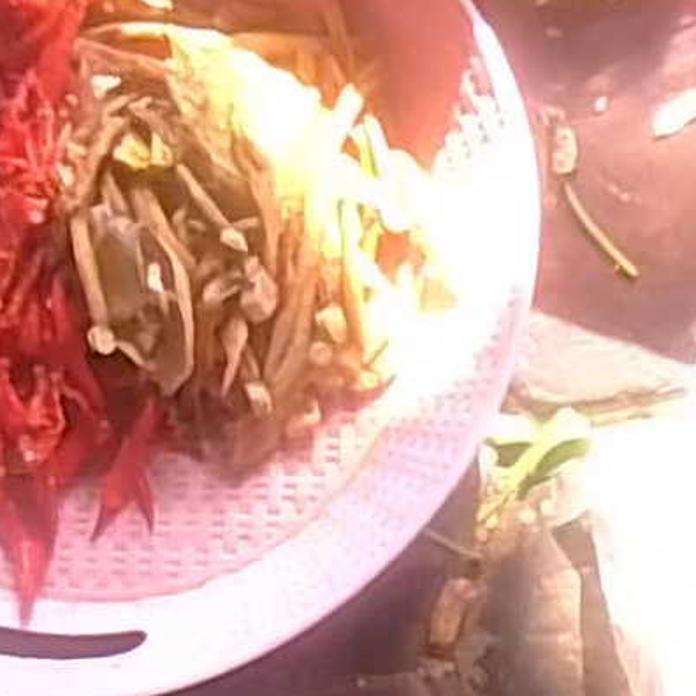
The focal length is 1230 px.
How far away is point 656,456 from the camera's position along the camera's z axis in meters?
0.490

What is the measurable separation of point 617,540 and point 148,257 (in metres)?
0.213

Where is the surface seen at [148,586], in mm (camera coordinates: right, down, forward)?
(-81, 97, 491)

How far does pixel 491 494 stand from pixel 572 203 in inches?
4.90

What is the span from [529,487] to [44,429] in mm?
196

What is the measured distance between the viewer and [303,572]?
0.452 meters

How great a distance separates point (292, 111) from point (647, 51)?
14.9 cm

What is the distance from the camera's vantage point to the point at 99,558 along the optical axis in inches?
19.54

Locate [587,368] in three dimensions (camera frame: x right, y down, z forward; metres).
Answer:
(0.099, 0.009, 0.507)

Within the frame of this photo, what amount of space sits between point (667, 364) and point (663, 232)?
0.054m

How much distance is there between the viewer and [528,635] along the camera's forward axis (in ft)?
1.590

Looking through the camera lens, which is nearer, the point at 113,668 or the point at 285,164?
the point at 113,668

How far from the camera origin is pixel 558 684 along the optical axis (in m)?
0.476

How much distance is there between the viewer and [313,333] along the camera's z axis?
49.0cm

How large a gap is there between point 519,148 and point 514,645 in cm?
19.3

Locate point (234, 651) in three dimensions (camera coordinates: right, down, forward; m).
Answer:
(-0.040, 0.108, 0.426)

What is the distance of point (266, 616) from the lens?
437 millimetres

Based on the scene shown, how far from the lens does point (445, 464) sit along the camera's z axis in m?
0.440

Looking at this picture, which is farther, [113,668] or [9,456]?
[9,456]

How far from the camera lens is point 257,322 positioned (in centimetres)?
48.2
